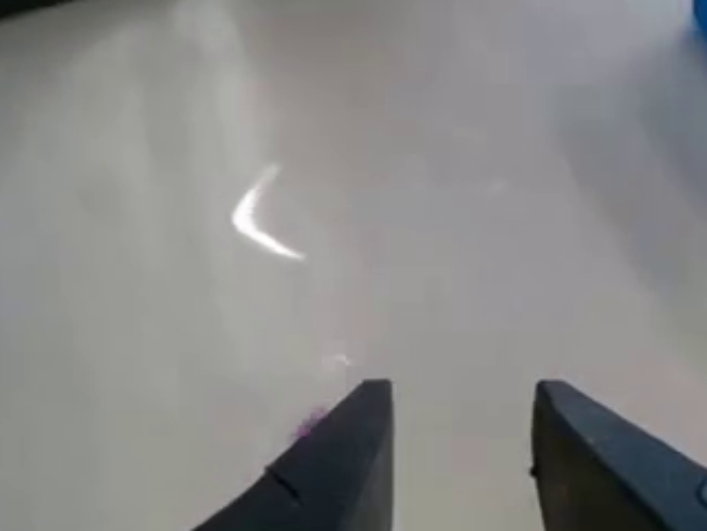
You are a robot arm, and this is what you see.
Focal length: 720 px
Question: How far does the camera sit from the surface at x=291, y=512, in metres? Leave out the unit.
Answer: 0.066

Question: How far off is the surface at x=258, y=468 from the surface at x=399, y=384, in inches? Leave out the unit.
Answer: 2.4

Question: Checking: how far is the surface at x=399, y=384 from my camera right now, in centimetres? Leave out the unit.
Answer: 27.9

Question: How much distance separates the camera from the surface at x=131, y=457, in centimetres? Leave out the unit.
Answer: 28.1

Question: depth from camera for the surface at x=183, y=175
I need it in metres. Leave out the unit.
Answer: 0.340

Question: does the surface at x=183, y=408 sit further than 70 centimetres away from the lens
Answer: No.

